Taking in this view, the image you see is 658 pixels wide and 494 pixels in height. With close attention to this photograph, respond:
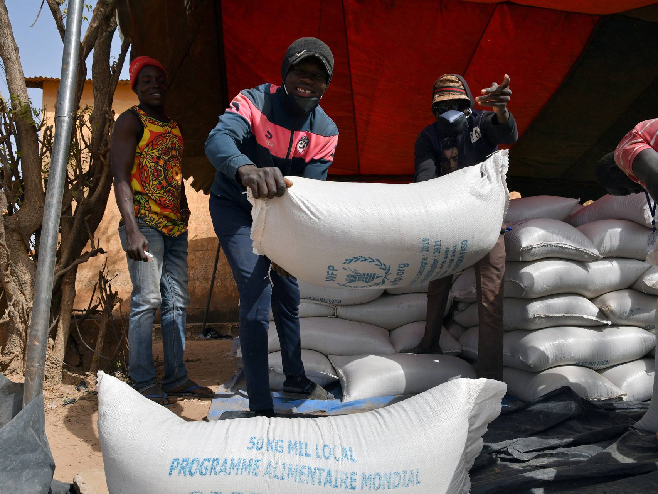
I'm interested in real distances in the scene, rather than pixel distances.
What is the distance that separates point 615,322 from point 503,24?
193 cm

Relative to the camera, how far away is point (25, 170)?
8.56 feet

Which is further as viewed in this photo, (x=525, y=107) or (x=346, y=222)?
(x=525, y=107)

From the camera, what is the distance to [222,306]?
5606 mm

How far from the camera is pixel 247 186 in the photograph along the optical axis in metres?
1.50

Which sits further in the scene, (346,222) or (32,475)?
(346,222)

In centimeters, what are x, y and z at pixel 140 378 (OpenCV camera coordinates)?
(-85, 60, 229)

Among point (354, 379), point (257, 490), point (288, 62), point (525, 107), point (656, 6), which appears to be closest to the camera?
point (257, 490)

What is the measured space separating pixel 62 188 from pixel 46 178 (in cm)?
148

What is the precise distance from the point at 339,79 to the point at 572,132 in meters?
1.86

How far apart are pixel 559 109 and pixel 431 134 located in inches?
66.4

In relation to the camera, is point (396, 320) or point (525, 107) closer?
point (396, 320)

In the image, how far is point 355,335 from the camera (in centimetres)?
272

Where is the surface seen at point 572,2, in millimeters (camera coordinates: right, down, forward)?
(1386, -1393, 2822)

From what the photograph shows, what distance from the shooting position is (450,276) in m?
2.62

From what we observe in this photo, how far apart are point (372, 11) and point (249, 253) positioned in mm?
2062

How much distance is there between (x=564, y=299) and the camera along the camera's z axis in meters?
2.53

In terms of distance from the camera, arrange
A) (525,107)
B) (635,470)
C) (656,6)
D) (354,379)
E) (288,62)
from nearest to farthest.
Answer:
(635,470), (288,62), (354,379), (656,6), (525,107)

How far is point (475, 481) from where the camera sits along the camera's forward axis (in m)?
1.41

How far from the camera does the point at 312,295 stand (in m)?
2.85

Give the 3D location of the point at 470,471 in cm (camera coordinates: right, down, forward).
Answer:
(42, 66, 147)

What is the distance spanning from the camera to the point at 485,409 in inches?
49.8

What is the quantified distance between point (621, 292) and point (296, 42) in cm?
213
